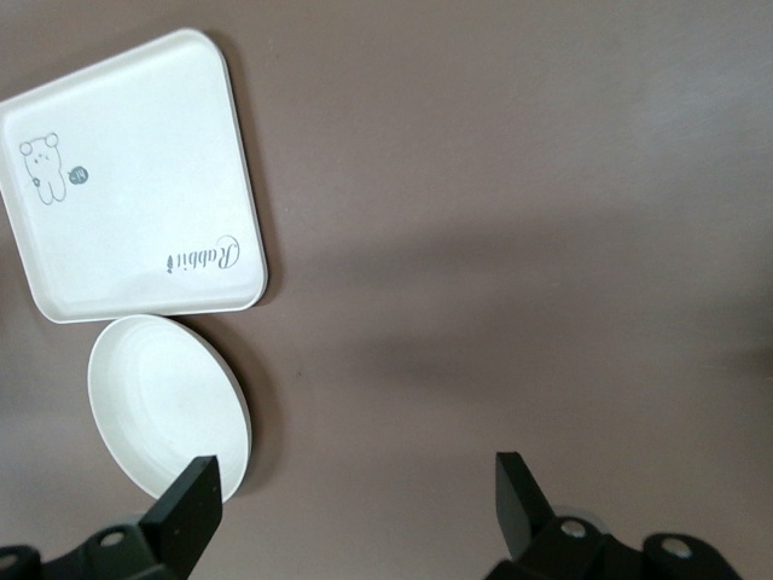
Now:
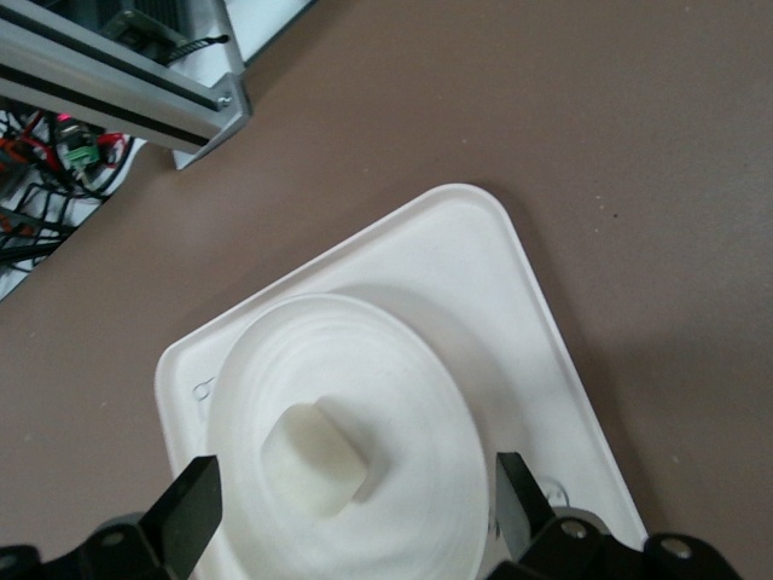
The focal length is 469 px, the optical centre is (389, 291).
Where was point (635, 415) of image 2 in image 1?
[273, 179]
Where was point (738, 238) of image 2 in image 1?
[332, 75]
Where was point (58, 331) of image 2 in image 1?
out of view
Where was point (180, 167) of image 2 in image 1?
out of view
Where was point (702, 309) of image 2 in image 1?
[310, 118]
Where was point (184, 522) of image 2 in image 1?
on the gripper
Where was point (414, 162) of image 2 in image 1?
out of view
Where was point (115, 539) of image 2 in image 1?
on the gripper
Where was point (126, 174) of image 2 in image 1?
out of view
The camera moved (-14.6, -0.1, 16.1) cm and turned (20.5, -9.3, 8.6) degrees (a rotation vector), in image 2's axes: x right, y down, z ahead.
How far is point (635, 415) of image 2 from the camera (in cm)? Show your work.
In image 1: (273, 179)
Lens distortion: small
With the camera's turn undone = (273, 179) rotated by (-20.5, 9.3, -8.6) degrees = (351, 362)
Shift in x = 351 - 635 = -284 px
Pixels from centre = 351 - 389 = -38 px
Depth = (focal length · move right - pixels from centre · move ahead) / shift = (469 · (-14.6) - (-38) · 16.1) / (-284) = (-6847.4 - (-611.8)) / (-284) = -6235.6 / (-284) = 22.0 cm
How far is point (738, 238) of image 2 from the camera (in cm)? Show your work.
In image 1: (332, 75)
Lens distortion: small
With the camera's turn undone = (332, 75) rotated by (-20.5, 9.3, -8.6) degrees = (394, 261)
Shift in x = 394 - 738 = -344 px
Pixels from centre = 394 - 389 = 5 px
Depth = (focal length · move right - pixels from centre · move ahead) / shift = (469 · (-14.6) - 5 · 16.1) / (-344) = (-6847.4 - 80.5) / (-344) = -6927.9 / (-344) = 20.1 cm
